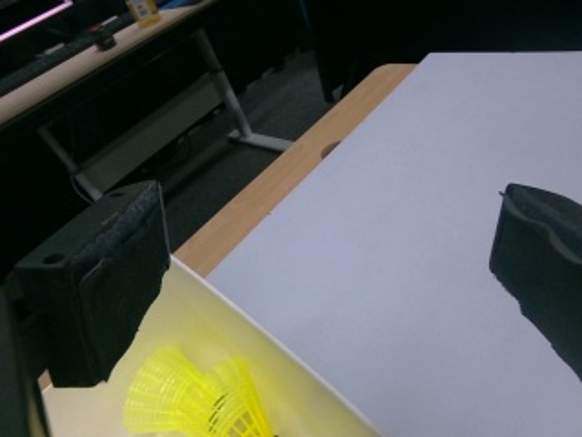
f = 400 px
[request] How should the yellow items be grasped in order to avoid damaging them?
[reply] Gently, without crushing the skirts.
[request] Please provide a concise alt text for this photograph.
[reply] Yellow shuttlecocks lie in a pale container beside a white-covered table, between two dark gripper fingers.
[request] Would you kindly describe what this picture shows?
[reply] The picture shows two dark gripper fingers above a pale container holding yellow shuttlecocks, next to a wooden table with a white covering, with another desk in the dim background.
[request] Which is closer: pixel [573, 406], pixel [431, 283]?
[reply] pixel [573, 406]
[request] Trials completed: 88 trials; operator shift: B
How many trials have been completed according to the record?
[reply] 88 trials
[request] how far is pixel [80, 113] from the point at [31, 73] in real life
[cm] No need to be exact. Digits only.
[reply] 31
[request] Would you say pixel [13, 159] or pixel [70, 357] is farther from the camera?
[reply] pixel [13, 159]
[request] Which lies at the greater depth: the point at [31, 73] or pixel [57, 274]?
[reply] point at [31, 73]
